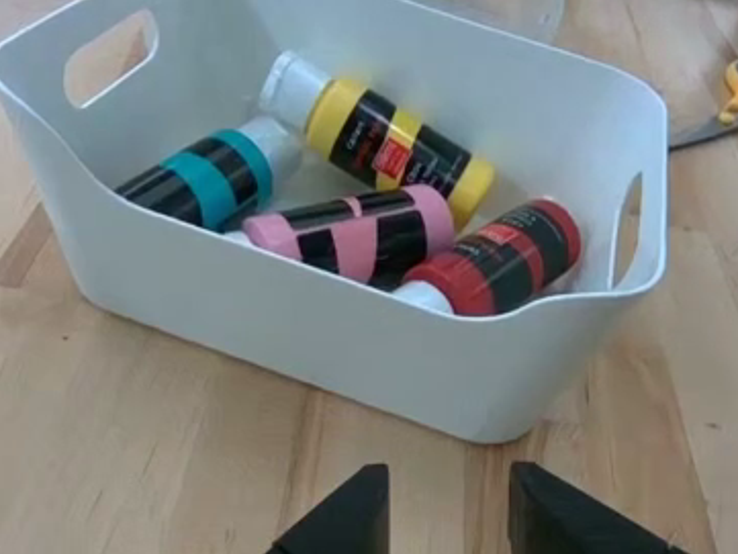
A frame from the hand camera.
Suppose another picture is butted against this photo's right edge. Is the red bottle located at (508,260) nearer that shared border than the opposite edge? Yes
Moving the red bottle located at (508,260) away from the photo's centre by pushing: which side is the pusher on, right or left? Left
